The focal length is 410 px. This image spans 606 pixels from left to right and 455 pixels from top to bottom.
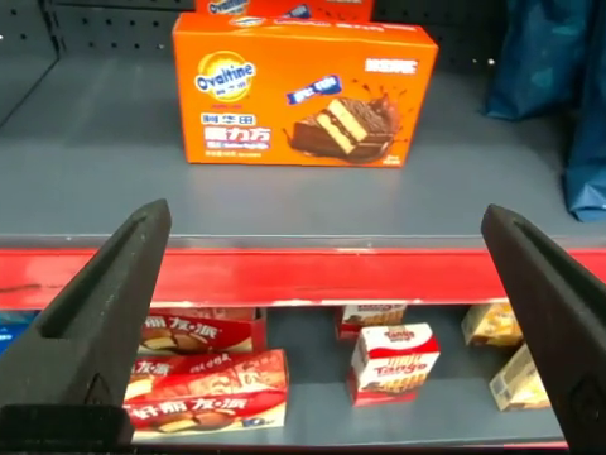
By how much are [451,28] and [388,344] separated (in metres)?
0.398

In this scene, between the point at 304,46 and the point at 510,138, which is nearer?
the point at 304,46

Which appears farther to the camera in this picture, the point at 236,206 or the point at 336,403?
the point at 336,403

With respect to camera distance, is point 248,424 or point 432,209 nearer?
point 432,209

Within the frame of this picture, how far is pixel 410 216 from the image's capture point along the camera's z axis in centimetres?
29.9

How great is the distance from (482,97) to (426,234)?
0.257 m

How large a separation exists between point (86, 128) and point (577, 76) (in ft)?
1.477

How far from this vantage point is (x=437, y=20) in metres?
0.484

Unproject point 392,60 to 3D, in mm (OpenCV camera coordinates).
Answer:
(61, -115, 282)

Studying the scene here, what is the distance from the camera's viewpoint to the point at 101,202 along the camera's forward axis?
290 millimetres

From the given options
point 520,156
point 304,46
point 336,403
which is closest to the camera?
point 304,46

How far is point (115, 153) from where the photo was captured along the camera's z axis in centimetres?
33.6

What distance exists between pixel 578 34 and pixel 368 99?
220mm

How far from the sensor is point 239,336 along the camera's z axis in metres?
0.595

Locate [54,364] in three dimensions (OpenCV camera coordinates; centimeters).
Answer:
(-4.2, 2.3, 6.9)

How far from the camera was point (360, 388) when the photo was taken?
0.573 meters

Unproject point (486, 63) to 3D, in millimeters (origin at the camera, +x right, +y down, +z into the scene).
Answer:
(232, -207, 521)

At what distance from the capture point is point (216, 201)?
0.978ft

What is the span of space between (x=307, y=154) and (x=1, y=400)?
28.3 centimetres

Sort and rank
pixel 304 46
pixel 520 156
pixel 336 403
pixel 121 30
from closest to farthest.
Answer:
1. pixel 304 46
2. pixel 520 156
3. pixel 121 30
4. pixel 336 403

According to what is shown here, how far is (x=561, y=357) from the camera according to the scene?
0.285 ft

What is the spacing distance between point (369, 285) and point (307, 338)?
1.338ft

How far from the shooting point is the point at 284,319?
687 millimetres
